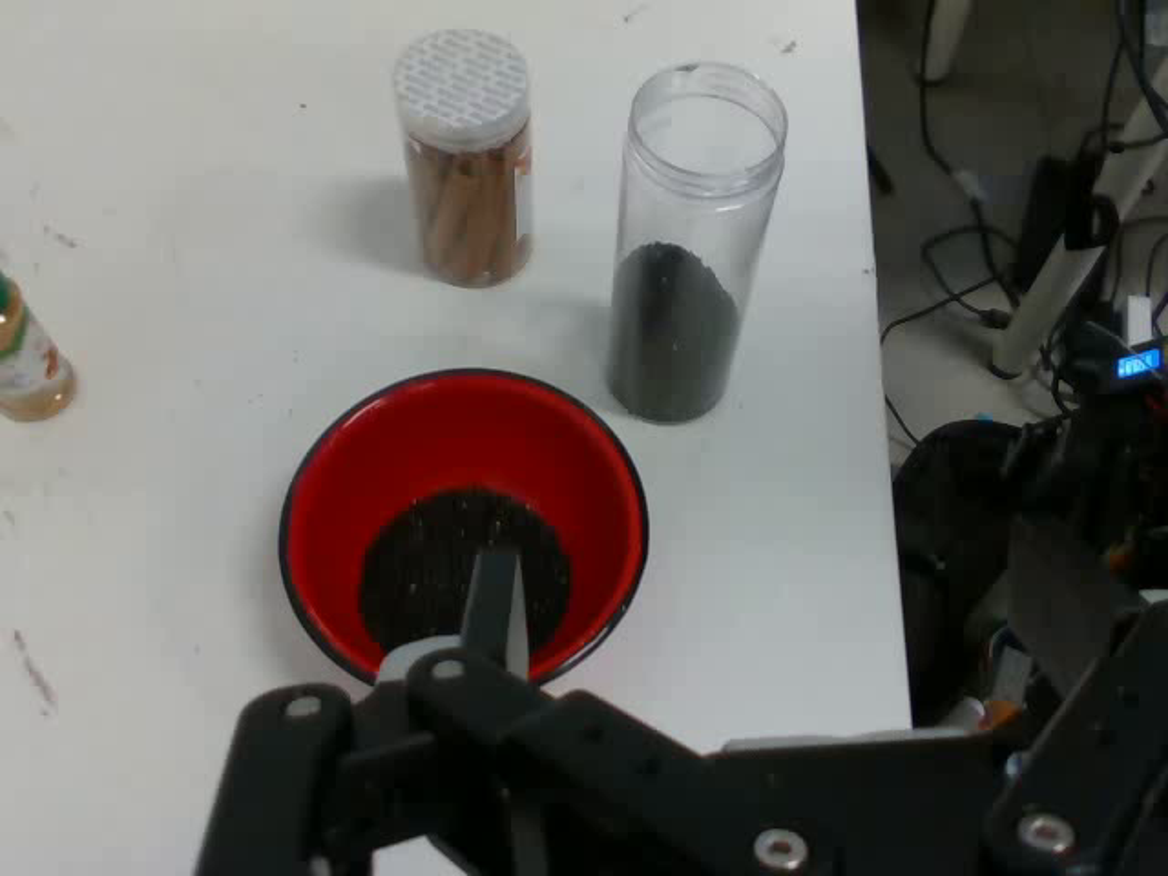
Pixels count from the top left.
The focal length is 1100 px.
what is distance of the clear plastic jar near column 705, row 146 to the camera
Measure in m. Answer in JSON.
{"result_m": 0.426}
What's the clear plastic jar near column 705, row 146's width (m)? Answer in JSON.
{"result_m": 0.059}
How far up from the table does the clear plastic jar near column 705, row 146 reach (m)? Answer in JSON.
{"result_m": 0.176}
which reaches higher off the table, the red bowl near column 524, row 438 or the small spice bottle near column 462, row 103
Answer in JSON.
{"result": "small spice bottle"}
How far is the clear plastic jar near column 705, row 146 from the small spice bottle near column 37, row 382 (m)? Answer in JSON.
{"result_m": 0.339}
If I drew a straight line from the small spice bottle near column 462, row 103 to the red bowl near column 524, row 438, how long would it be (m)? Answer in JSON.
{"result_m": 0.155}
